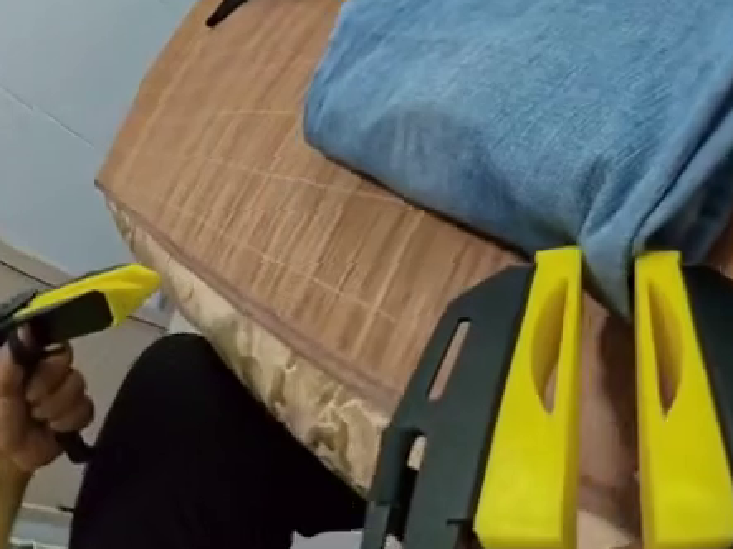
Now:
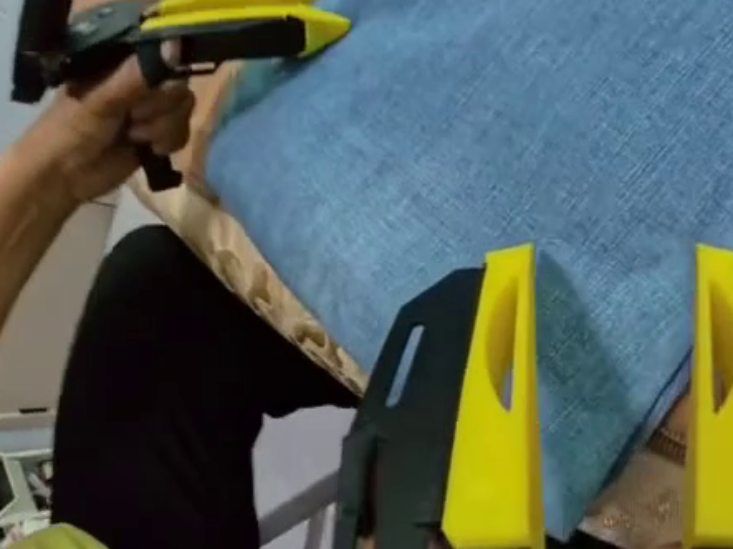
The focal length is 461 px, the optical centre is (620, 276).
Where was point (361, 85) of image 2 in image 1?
moved
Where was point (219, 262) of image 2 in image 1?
[242, 367]
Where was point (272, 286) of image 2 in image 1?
[288, 388]
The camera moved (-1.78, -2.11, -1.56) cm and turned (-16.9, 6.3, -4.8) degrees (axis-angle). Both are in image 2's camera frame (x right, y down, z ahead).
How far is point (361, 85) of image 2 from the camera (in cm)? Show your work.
In image 1: it moved, so can't triangulate
Estimated depth: about 19.9 cm
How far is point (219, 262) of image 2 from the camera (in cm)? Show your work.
In image 1: (242, 367)
Lens distortion: too large to triangulate
Estimated depth: about 24.8 cm
